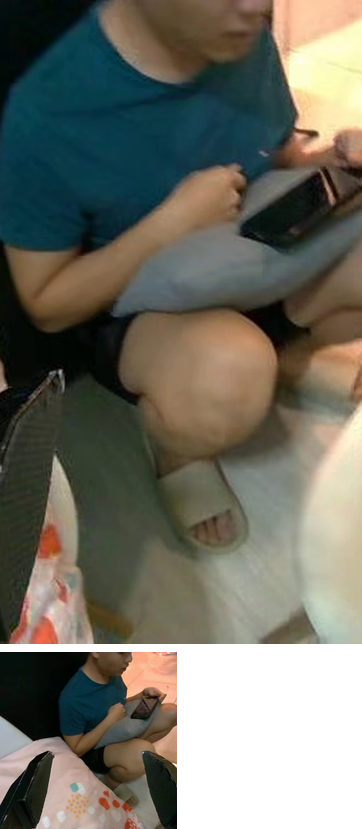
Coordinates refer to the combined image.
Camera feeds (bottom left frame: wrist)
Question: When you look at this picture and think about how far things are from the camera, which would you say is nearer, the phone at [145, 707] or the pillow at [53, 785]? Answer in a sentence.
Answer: In this photo, of the phone at [145, 707] and the pillow at [53, 785], the one closer to the camera is the pillow.

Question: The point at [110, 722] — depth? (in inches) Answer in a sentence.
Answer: The point at [110, 722] lies at roughly 26.1 inches from the camera.

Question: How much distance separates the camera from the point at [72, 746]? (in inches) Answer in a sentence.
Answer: Looking through the camera, the point at [72, 746] is about 27.9 inches away.

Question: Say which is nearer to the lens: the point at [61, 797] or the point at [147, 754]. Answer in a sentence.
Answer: Of the point at [147, 754] and the point at [61, 797], the one nearer the lens is the point at [147, 754].

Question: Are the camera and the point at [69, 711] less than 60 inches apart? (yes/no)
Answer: yes

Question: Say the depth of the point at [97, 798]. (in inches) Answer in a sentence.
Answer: From the look of it, the point at [97, 798] is 15.4 inches from the camera.

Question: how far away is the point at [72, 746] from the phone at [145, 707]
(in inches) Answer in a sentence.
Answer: The vector from the phone at [145, 707] to the point at [72, 746] has a length of 14.3 inches.

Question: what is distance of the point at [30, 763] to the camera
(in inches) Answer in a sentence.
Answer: The point at [30, 763] is at a depth of 3.5 inches.

